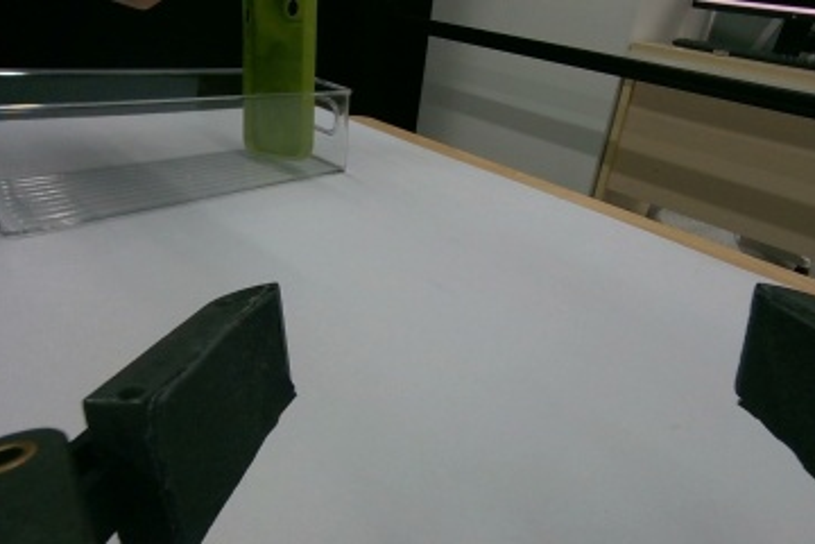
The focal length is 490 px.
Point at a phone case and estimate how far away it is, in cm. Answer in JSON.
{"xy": [279, 75], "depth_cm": 42.4}
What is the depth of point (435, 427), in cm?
20.5
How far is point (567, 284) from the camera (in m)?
0.328
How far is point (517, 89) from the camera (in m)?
1.589
